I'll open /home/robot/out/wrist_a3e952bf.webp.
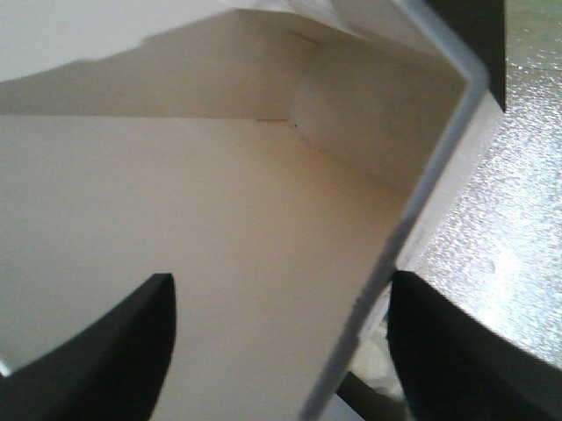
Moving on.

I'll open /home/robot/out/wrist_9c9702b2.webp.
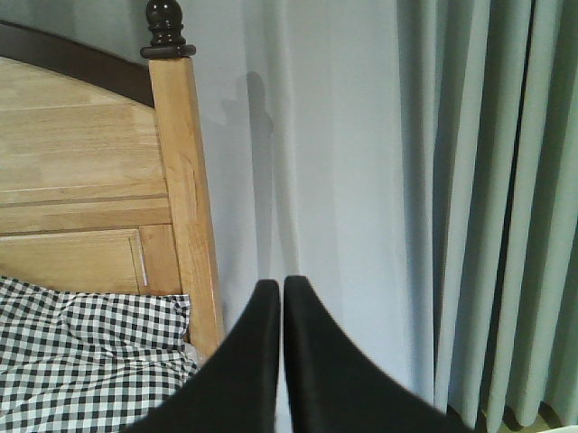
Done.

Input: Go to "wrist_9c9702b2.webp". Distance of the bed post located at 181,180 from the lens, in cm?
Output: 79.9
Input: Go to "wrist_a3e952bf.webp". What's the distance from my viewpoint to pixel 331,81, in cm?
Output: 57.8
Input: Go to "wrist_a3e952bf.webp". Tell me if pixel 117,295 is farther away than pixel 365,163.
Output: no
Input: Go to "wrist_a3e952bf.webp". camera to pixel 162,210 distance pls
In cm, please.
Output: 31.8
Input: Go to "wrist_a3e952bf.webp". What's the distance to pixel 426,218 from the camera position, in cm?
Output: 10.8
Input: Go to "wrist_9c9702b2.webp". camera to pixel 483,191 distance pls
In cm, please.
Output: 103.8
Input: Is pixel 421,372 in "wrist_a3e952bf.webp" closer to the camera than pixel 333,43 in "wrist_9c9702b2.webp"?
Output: yes
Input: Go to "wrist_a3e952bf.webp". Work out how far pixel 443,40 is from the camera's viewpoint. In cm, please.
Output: 9.9
